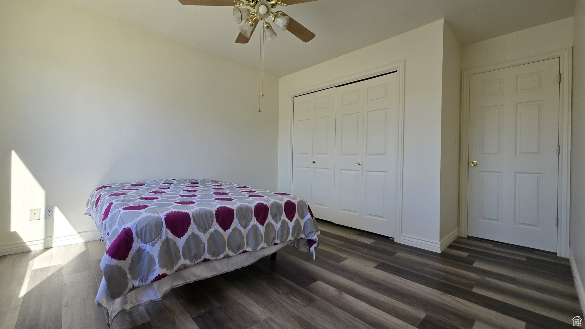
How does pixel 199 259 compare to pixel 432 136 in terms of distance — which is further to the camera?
pixel 432 136

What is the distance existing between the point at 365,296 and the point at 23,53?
11.7 ft

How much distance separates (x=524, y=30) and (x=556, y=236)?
2149 millimetres

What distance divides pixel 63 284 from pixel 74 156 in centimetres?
137

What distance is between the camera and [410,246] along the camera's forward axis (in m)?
2.71

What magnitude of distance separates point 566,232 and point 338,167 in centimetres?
237

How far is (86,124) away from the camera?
2.58 metres

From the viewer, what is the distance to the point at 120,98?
9.12ft

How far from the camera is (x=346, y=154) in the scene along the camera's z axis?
3420 mm

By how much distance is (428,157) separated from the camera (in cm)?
260

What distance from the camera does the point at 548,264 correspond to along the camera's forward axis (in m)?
2.21

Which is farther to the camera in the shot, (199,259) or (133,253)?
(199,259)

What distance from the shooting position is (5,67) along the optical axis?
2.21 meters

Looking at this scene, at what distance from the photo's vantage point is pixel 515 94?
271cm

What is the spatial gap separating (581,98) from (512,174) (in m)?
1.16

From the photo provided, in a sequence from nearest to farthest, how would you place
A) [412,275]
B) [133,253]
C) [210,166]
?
[133,253] < [412,275] < [210,166]

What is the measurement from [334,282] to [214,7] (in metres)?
2.69

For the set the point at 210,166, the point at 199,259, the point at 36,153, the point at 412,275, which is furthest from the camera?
the point at 210,166

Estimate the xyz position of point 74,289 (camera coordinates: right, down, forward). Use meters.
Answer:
(-1.46, 0.84, 1.67)

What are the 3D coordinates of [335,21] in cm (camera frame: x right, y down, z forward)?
(44, -149, 260)

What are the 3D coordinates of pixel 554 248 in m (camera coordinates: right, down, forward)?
(2.63, 0.84, 2.50)

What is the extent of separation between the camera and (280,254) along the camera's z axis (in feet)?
7.83

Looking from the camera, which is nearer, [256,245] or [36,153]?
[256,245]
